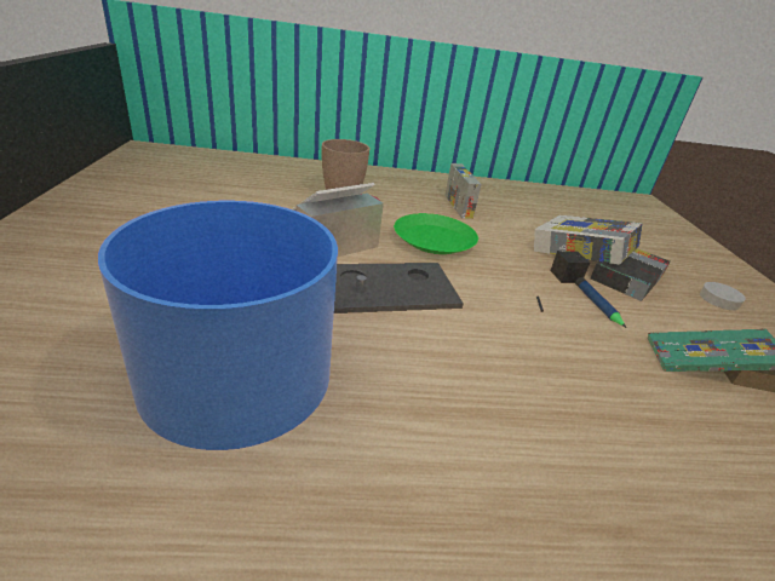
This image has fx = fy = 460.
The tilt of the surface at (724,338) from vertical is 73°.
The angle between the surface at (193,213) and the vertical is 0°.
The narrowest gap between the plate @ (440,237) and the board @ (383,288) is 2.0 centimetres.
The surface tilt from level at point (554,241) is 90°.
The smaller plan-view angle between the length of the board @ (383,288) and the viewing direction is 73°.
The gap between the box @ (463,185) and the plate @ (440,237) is 4.8 centimetres.
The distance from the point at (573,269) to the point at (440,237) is 20.0 centimetres.
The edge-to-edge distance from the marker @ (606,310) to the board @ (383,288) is 18.4 centimetres.
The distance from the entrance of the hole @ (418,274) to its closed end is 0.7 centimetres.
